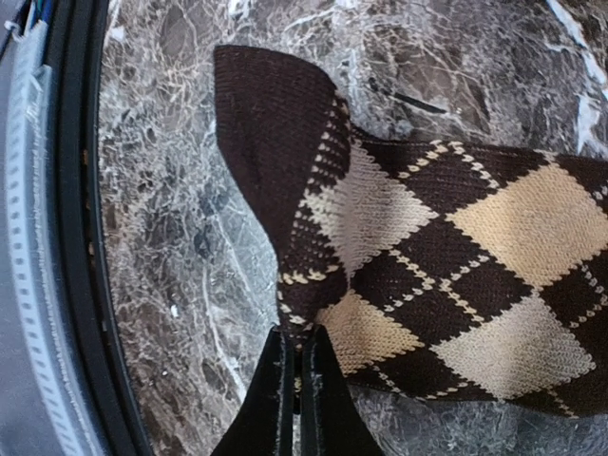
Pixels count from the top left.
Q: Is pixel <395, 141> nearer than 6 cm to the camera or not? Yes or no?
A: No
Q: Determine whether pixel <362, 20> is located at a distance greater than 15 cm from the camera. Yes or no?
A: No
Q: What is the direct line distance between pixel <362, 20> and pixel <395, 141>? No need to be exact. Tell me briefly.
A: Best guess: 5 cm.
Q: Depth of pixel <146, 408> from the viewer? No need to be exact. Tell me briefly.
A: Roughly 14 cm from the viewpoint.
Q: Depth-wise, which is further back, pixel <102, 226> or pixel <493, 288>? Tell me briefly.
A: I'd go with pixel <102, 226>.
